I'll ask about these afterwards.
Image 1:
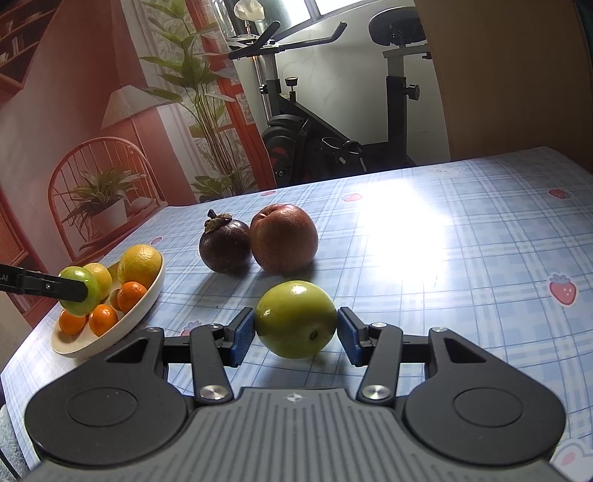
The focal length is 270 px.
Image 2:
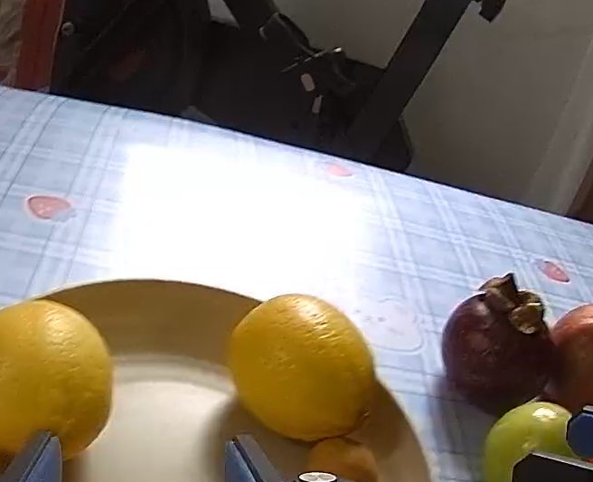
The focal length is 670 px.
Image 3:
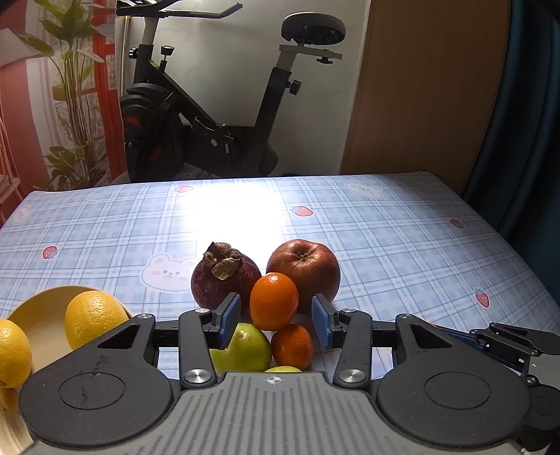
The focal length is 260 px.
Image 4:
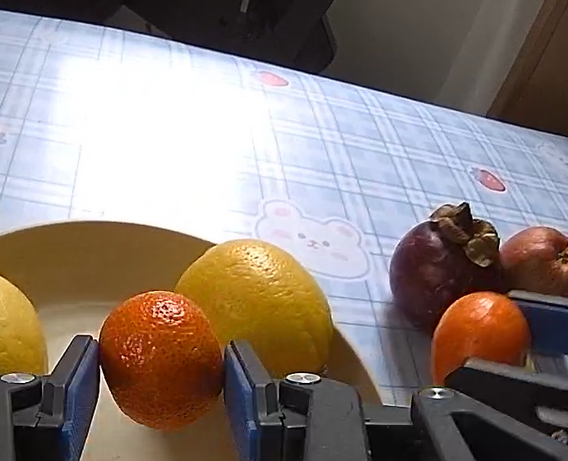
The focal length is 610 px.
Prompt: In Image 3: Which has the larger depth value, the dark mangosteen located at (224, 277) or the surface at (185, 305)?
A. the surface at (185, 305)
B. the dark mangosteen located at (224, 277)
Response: A

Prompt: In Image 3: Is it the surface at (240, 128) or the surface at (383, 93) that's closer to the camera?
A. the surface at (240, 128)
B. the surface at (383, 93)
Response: B

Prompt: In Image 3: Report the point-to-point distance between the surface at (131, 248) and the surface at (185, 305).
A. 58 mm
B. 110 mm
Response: B

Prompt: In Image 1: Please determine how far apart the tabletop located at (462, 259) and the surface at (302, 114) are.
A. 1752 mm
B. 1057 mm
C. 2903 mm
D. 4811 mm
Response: B

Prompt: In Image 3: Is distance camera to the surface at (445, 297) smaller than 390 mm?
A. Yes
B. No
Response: A

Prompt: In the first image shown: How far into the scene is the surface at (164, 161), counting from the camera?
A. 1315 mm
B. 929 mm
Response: B

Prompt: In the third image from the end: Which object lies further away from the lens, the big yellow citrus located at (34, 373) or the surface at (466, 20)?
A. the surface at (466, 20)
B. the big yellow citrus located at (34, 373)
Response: A

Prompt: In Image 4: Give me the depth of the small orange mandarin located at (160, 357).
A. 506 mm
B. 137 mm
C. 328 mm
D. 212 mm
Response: B

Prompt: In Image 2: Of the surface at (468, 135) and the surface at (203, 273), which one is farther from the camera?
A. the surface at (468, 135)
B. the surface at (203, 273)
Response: A

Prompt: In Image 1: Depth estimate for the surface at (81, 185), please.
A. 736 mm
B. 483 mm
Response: A

